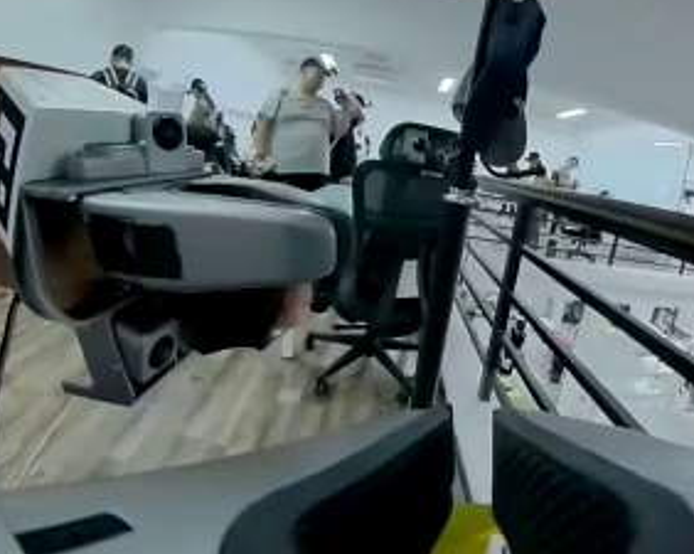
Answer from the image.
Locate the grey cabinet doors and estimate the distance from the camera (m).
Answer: Grey cabinet doors not visible
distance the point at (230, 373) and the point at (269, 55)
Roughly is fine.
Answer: 4.2 meters
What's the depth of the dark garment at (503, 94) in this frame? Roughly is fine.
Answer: 0.5 meters
